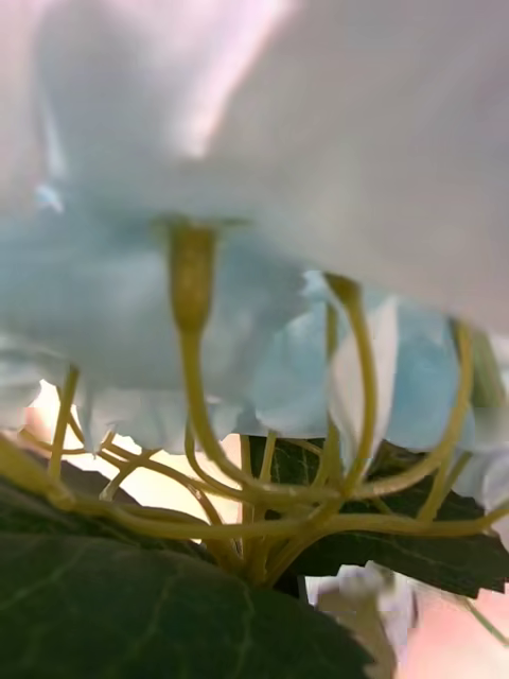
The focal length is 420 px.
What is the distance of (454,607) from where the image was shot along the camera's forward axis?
10.96 inches

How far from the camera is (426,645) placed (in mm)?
278

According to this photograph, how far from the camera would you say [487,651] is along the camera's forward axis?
28.1cm

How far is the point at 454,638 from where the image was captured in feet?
0.915

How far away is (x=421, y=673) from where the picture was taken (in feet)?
0.913
